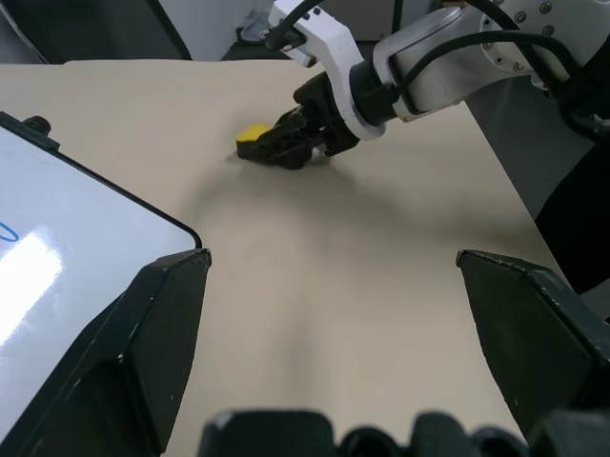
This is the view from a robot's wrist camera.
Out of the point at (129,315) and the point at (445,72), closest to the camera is the point at (129,315).
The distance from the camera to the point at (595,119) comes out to 9.2 inches.
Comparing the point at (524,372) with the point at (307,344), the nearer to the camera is the point at (524,372).
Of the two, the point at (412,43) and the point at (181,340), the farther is the point at (412,43).
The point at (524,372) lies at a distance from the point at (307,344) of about 6.7 inches.
